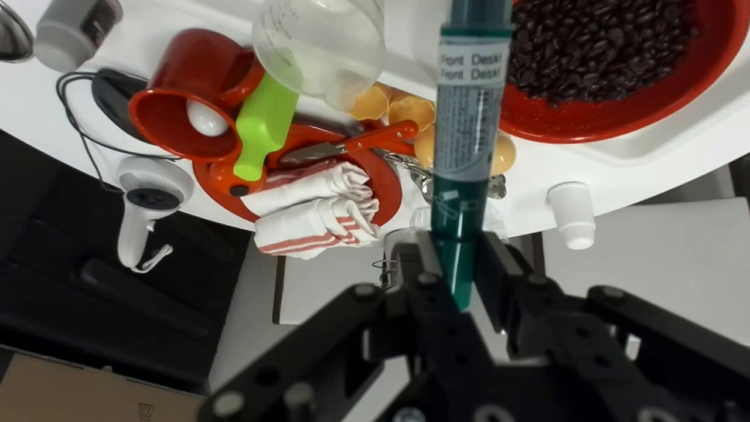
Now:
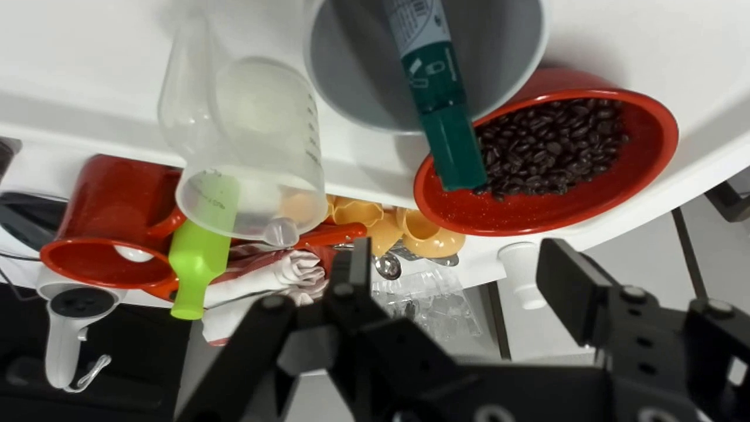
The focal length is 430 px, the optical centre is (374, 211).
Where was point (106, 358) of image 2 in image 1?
[168, 248]
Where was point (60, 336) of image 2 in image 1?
[132, 221]
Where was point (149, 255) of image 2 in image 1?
[218, 127]
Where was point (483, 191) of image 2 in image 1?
[538, 96]
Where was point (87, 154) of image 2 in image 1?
[178, 29]
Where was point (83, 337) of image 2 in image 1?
[151, 228]
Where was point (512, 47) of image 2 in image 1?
out of view
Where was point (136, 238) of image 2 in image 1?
[211, 98]
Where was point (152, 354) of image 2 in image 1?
[204, 285]
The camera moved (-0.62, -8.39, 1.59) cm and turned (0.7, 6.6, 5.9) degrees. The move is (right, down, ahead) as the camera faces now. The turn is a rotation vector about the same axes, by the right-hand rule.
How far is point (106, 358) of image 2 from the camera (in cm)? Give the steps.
In image 1: (168, 248)
Lens distortion: small
Corrected for the turn = (168, 248) rotated by (-0.7, -6.6, -5.9) degrees = (109, 281)
Shift in y = 281 - 358 = -77 px
Pixels from centre = 281 - 211 = 70 px
Depth = (focal length * move down - pixels from centre * move ahead) / shift = (430 * (-8.39) - 70 * 1.59) / (-77) = (-3607.7 - 111.3) / (-77) = -3719 / (-77) = 48.3 cm
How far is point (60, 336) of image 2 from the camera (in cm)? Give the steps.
In image 1: (132, 221)
Lens distortion: small
Corrected for the turn = (132, 221) rotated by (-0.7, -6.6, -5.9) degrees = (65, 257)
Shift in y = 257 - 336 = -79 px
Pixels from centre = 257 - 211 = 46 px
Depth = (focal length * move down - pixels from centre * move ahead) / shift = (430 * (-8.39) - 46 * 1.59) / (-79) = (-3607.7 - 73.14) / (-79) = -3680.84 / (-79) = 46.6 cm
